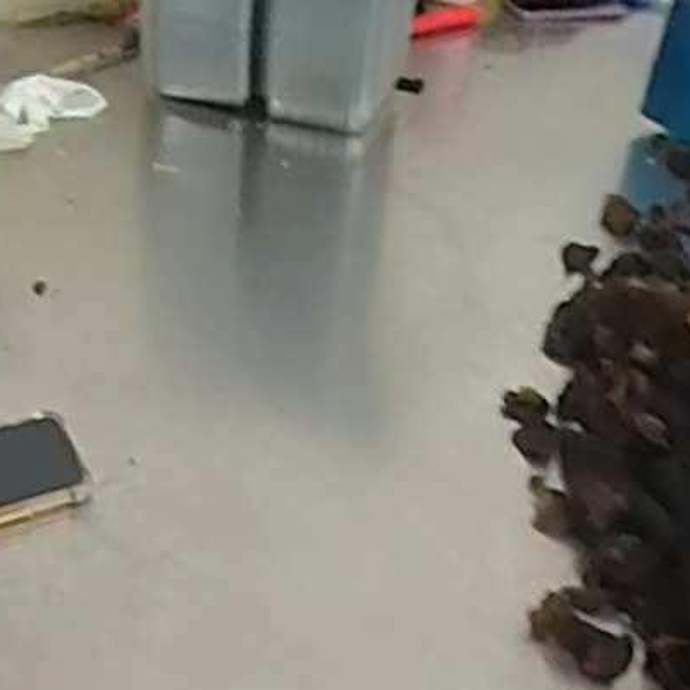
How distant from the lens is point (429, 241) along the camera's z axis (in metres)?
1.157

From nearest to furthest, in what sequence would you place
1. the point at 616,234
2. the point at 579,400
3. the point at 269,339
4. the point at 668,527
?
the point at 668,527 < the point at 579,400 < the point at 616,234 < the point at 269,339

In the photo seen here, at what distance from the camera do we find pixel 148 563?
25.37 inches

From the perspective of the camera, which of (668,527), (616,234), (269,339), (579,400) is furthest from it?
(269,339)

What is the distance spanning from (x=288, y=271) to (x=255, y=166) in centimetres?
12.0

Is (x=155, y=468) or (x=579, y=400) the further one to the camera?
(x=579, y=400)

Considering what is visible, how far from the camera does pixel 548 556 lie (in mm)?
700

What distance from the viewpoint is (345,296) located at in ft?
3.850

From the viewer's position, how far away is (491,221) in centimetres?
115.4

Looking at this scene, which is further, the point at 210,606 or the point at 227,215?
the point at 227,215

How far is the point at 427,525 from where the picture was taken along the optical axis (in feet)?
2.319

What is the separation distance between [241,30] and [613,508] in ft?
2.142

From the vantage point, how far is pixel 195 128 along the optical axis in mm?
1177

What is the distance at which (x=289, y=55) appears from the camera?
1116mm

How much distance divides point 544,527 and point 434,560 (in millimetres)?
84

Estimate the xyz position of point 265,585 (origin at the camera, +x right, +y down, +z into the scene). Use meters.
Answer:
(-0.046, 0.139, 0.639)

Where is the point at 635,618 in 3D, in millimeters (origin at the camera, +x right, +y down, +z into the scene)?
(166, 157, 655)

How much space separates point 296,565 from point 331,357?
1.711 ft

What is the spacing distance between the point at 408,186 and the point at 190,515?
62.6cm

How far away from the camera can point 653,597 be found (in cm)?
66.3

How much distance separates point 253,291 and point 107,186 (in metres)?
0.191

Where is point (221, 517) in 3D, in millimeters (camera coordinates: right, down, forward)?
(-78, 107, 688)

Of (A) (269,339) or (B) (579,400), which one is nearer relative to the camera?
(B) (579,400)
